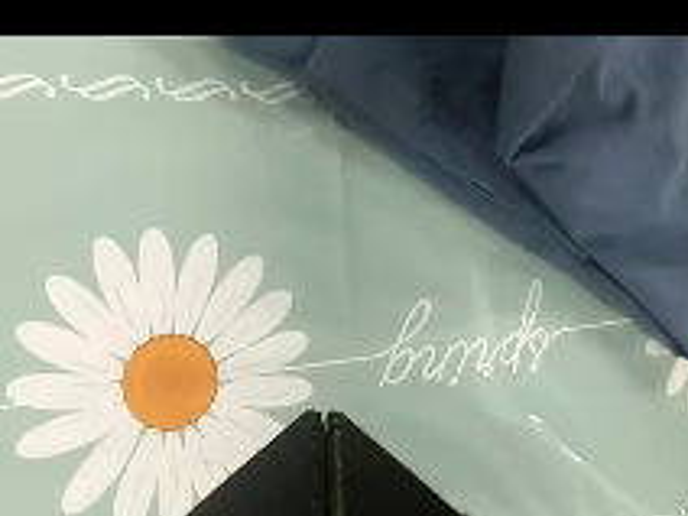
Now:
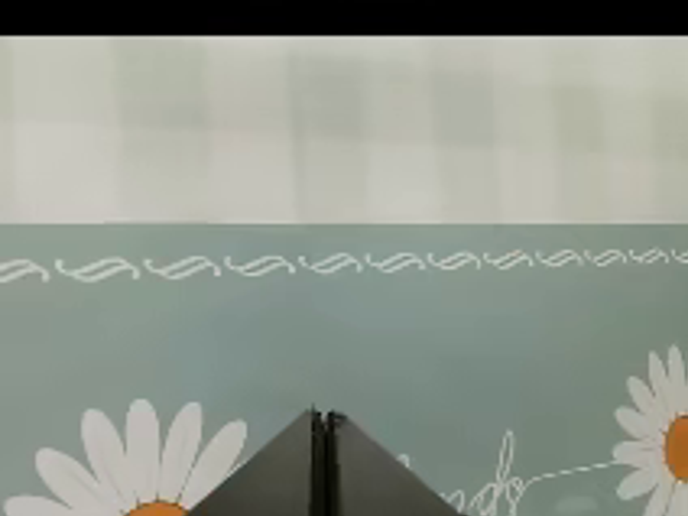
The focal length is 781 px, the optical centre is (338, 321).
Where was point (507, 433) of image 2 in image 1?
[535, 282]
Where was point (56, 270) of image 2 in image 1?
[62, 87]
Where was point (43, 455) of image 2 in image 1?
[54, 283]
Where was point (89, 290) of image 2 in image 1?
[96, 110]
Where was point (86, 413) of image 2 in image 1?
[97, 241]
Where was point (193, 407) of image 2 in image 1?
[208, 238]
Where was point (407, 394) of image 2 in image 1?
[431, 237]
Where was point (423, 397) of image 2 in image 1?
[448, 241]
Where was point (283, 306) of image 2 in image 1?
[303, 138]
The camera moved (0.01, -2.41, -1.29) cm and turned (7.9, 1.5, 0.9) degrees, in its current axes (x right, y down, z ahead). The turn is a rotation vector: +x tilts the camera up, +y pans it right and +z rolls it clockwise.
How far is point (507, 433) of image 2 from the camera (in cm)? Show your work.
In image 1: (535, 282)
Lens distortion: small
With the camera's turn undone = (535, 282) rotated by (-7.9, -1.5, -0.9) degrees = (514, 387)
Disparity in y = 387 - 433 = -46 px
Pixels from centre = 387 - 321 = 66 px
Depth = (focal length * move down - pixels from centre * move ahead) / disparity = (781 * (-2.41) - 66 * (-1.29)) / (-46) = (-1882.21 - (-85.14)) / (-46) = -1797.07 / (-46) = 39.1 cm
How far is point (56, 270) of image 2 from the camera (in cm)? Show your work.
In image 1: (62, 87)
Lens distortion: small
With the camera's turn undone = (62, 87) rotated by (-7.9, -1.5, -0.9) degrees = (45, 203)
Disparity in y = 203 - 270 = -67 px
Pixels from centre = 203 - 321 = -118 px
Depth = (focal length * move down - pixels from centre * move ahead) / disparity = (781 * (-2.41) - (-118) * (-1.29)) / (-67) = (-1882.21 - 152.22) / (-67) = -2034.43 / (-67) = 30.4 cm
